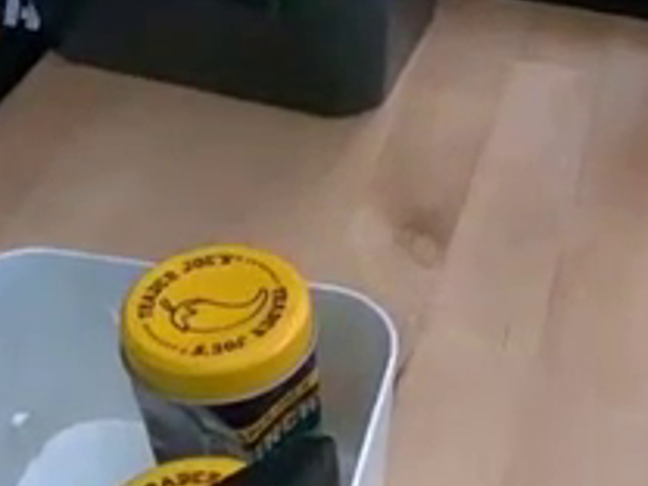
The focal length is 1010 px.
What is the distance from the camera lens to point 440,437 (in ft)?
1.221

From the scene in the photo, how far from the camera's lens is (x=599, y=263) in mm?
429

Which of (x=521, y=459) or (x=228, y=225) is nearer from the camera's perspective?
(x=521, y=459)

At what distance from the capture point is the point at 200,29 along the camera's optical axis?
504 mm

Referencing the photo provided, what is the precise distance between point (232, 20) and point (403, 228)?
5.05 inches

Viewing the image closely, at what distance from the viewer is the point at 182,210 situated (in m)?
0.471

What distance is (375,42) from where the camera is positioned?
1.600 feet

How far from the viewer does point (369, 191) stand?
1.550 feet

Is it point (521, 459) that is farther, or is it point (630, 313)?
point (630, 313)

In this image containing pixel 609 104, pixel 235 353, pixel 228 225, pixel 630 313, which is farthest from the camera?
pixel 609 104

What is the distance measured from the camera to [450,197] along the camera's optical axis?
46.6 cm

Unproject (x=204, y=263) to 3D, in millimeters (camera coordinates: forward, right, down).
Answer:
(284, -30, 6)

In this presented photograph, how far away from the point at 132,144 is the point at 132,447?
178 mm

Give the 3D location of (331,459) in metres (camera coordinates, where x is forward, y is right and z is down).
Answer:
(0.105, 0.001, 0.022)

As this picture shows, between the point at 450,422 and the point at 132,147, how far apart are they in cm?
21.5

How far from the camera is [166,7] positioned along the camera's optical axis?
0.503 meters

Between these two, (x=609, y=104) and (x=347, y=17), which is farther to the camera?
(x=609, y=104)

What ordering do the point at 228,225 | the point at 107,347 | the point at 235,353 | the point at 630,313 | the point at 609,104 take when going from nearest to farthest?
the point at 235,353 < the point at 107,347 < the point at 630,313 < the point at 228,225 < the point at 609,104

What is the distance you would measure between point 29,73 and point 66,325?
0.239 metres

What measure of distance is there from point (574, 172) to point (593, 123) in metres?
0.041

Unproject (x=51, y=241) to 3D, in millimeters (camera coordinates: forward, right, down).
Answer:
(462, -111, 0)

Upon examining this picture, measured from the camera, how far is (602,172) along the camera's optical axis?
0.472 metres
